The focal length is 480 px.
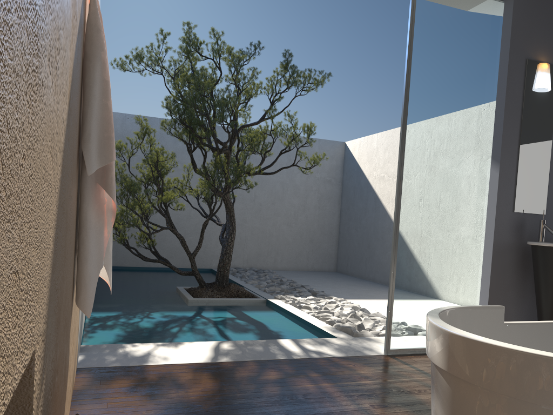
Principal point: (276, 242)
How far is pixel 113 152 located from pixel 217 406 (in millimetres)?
1412

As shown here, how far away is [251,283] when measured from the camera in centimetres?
746

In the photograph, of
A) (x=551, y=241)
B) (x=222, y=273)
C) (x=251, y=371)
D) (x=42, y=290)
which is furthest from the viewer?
(x=222, y=273)

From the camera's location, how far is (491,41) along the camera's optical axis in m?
3.98

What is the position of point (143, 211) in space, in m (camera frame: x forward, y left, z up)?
(5.32, 1.48, 0.35)

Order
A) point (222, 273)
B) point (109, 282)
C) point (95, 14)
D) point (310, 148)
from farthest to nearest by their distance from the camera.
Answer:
point (310, 148) > point (222, 273) > point (109, 282) > point (95, 14)

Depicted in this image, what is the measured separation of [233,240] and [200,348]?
2.77m

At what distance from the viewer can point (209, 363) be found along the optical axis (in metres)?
3.29

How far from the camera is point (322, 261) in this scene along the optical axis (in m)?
10.1

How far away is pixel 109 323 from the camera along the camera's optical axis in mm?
4500

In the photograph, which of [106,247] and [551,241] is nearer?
[106,247]

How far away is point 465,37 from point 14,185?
409 cm

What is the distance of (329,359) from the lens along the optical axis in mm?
3594

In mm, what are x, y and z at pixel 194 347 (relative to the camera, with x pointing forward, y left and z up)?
(3685, 631, -814)

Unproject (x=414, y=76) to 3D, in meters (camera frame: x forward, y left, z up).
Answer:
(3.75, -1.08, 1.30)

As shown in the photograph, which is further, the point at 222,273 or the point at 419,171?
the point at 222,273

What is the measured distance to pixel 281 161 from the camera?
9.62 metres

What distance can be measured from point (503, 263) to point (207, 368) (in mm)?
2607

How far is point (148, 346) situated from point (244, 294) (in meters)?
2.69

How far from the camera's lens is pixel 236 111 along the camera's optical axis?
504 centimetres

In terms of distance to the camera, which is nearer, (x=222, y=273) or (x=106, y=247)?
(x=106, y=247)

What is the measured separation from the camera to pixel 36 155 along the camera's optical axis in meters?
0.82

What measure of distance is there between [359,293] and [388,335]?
3.37 meters
